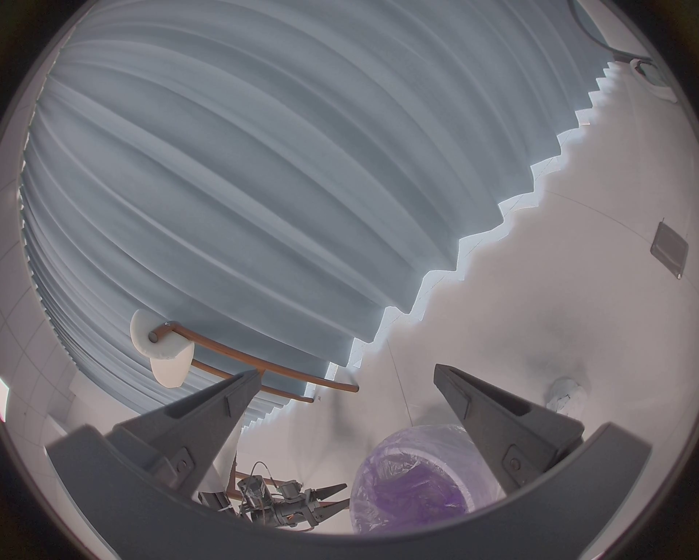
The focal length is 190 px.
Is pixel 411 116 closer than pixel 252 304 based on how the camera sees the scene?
Yes

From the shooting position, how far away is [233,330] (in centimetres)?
68.0

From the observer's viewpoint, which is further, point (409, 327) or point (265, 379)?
point (265, 379)

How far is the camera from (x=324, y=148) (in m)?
0.358

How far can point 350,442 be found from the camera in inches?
21.36

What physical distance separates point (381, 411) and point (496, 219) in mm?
701

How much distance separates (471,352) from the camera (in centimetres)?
41.6

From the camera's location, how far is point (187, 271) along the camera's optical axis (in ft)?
1.561

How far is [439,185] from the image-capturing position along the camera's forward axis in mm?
449

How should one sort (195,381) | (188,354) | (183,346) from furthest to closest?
(195,381) → (188,354) → (183,346)

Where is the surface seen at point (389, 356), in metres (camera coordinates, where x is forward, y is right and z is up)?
(0.652, 0.144, -0.274)

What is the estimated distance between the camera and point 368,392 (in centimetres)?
63.4

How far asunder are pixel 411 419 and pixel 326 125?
0.756 m

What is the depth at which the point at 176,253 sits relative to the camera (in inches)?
17.95

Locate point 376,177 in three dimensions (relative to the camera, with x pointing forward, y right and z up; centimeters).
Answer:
(39.0, 6.0, 22.8)

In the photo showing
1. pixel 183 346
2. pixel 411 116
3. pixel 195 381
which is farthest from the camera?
pixel 195 381

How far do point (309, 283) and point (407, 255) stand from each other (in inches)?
12.77

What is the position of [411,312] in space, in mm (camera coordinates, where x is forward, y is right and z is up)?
(666, 225, -116)

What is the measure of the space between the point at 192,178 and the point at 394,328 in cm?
81.2

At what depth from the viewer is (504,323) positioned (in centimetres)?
37.9

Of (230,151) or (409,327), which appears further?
(409,327)

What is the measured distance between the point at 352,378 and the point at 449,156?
0.829m

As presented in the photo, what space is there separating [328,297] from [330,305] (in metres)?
0.027
